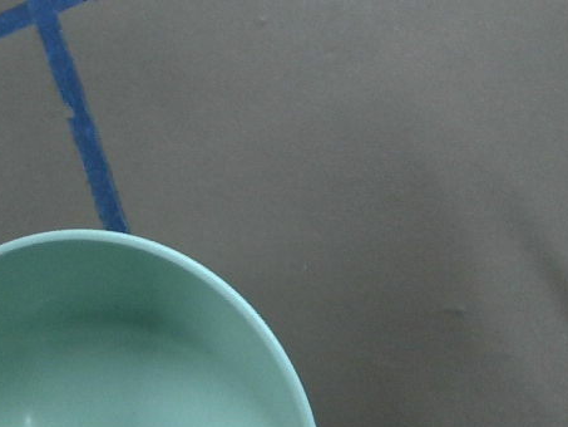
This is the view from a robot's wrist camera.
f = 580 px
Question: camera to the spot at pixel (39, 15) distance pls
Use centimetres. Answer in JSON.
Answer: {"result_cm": 22.1}

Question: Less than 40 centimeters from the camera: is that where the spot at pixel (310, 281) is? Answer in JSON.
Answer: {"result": true}

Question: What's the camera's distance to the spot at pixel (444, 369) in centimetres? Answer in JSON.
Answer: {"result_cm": 20.4}

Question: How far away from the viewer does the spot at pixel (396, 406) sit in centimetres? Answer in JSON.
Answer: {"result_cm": 20.5}

